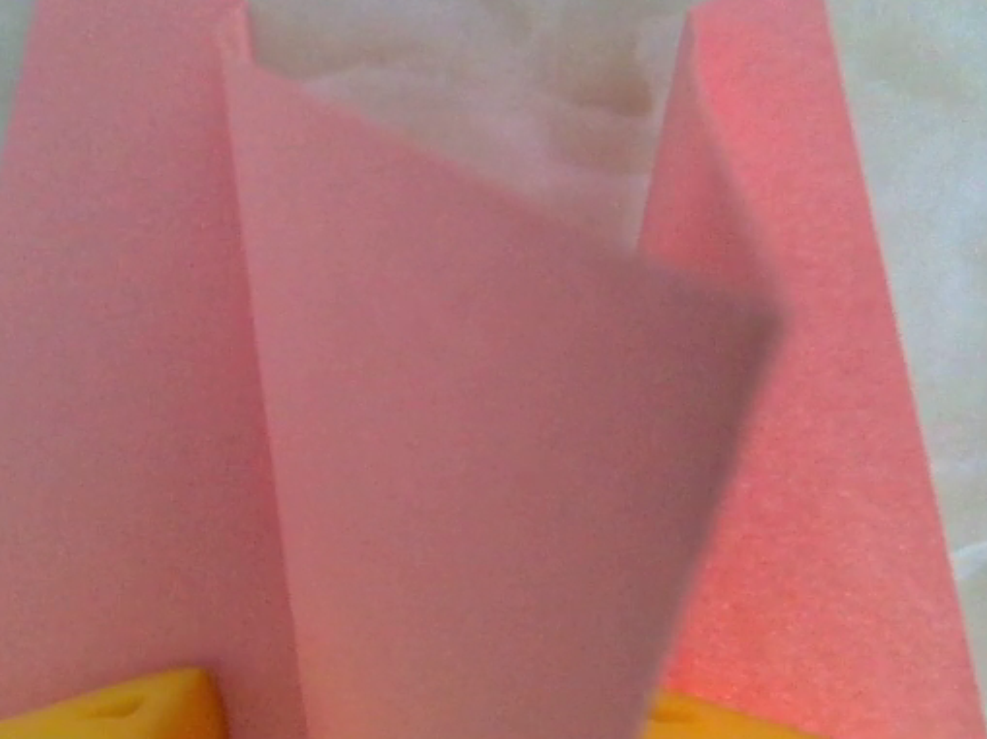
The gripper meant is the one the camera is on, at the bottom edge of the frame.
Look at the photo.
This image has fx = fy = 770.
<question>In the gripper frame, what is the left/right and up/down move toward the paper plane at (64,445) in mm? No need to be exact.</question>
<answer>Shift 35 millimetres to the left and 34 millimetres up.</answer>
